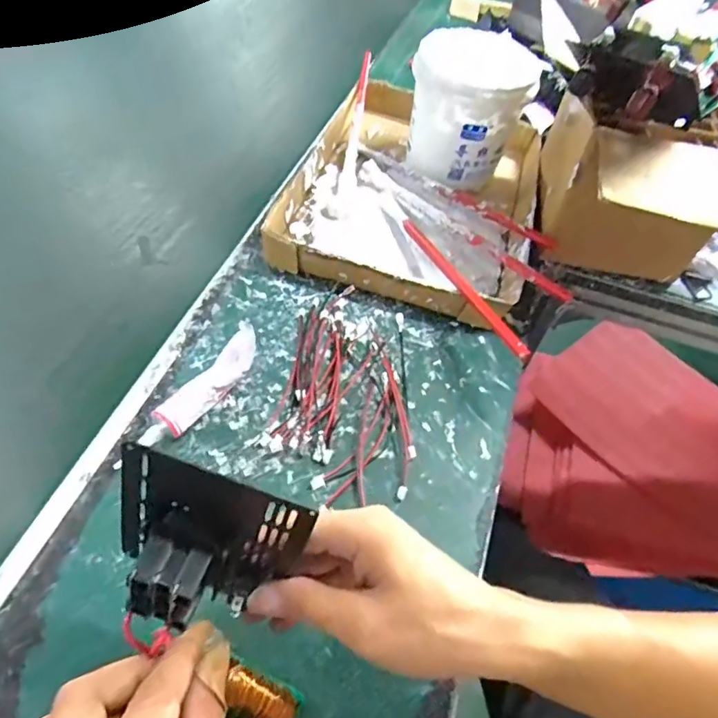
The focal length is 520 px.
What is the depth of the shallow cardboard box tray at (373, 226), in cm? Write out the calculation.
Endpoints: (269, 209), (522, 282)
True size: about 27.8 cm
Size in the image = sqrt((522 - 269)^2 + (282 - 209)^2) = 263 px
Depth = focal length * true size / size in the image = 520 * 27.8 / 263 = 55.0 cm
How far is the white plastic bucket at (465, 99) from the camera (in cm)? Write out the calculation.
Endpoints: (473, 28), (473, 190)
True size: about 17.8 cm
Size in the image = 190 - 28 = 162 px
Depth = focal length * true size / size in the image = 520 * 17.8 / 162 = 57.1 cm
